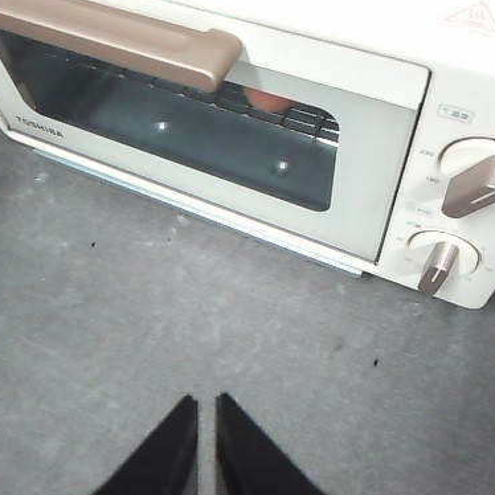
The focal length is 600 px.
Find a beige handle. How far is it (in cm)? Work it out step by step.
Pixel: (107, 35)
Opposite edges: (98, 59), (112, 6)
Apparent span = sqrt((112 - 98)^2 + (59 - 6)^2) = 55 px
True span ≈ 2.5 cm
Distance = focal length * true span / apparent span = 600 * 2.5 / 55 = 27.3 cm
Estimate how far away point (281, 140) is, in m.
0.437
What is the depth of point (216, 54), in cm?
25.4
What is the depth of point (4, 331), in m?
0.419
